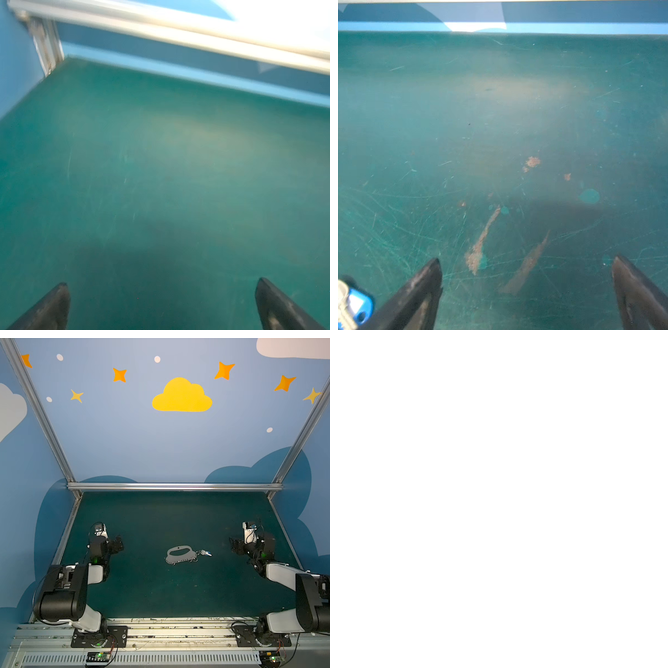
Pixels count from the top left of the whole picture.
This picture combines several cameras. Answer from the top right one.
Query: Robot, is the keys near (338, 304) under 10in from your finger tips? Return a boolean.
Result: true
